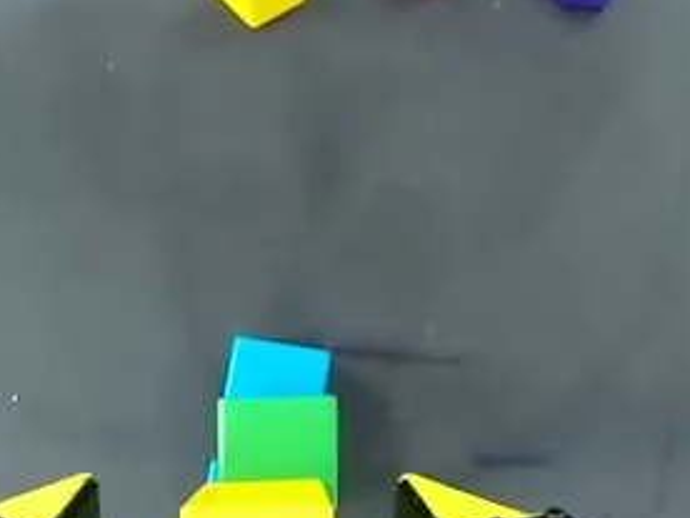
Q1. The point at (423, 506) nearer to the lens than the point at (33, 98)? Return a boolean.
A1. true

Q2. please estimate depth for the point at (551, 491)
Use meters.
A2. The point at (551, 491) sits about 0.180 m away.

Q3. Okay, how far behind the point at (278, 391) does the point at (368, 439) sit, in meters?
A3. Depth difference is 0.026 m.

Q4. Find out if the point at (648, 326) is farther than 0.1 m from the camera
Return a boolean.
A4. true

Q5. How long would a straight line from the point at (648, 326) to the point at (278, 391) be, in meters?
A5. It's about 0.159 m.

